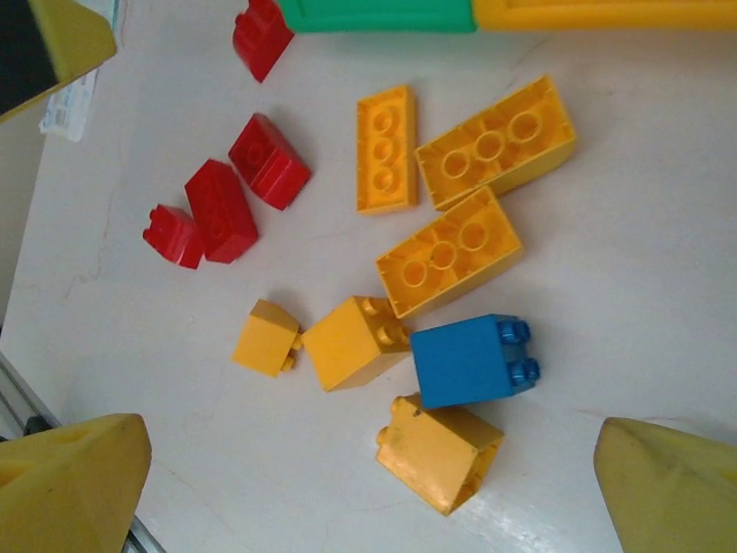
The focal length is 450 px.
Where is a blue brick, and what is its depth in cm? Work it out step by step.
Position in the image: (465, 360)
Endpoints: (416, 372), (526, 350)
Span in pixels = sqrt((526 - 416)^2 + (372 - 350)^2) = 112 px
Actual span: about 4.7 cm
Depth = focal length * actual span / span in pixels = 450 * 4.7 / 112 = 18.9 cm
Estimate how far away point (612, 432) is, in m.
0.089
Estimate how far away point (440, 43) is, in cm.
23.6
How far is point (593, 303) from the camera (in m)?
0.182
